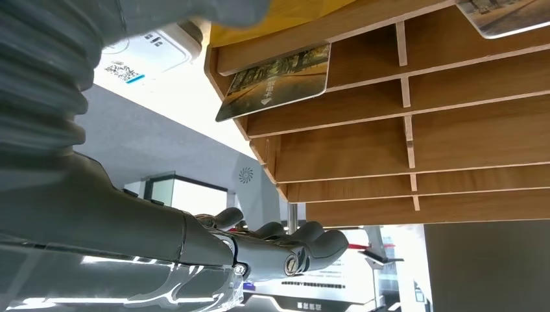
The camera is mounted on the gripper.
Range to the room key card at pixel (275, 80) in centimeters? 13.0
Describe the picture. A dark robotic hand or gripper is near a wooden rack with slots, with printed cards by the rack and a bright room behind.
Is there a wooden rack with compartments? Yes, there is a wooden rack divided into compartments.
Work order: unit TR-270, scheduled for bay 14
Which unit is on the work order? TR-270
Please identify which of the spot at pixel (144, 191) and the spot at pixel (311, 71) is nearest the camera. spot at pixel (311, 71)
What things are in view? Wooden rack, printed cards, dark robotic gripper, white object with a QR code
